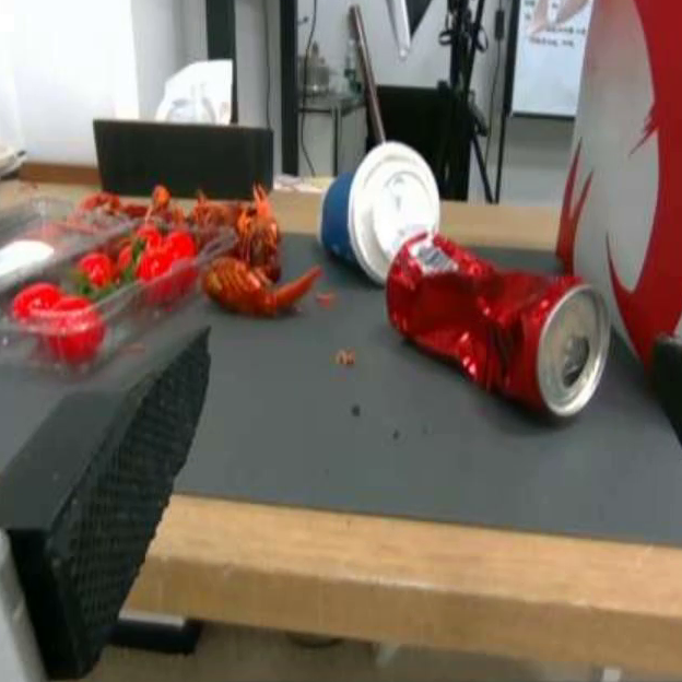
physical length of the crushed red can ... 14.0 cm
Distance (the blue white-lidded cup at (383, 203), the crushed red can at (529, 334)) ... 21.7 cm
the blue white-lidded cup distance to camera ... 45.8 cm
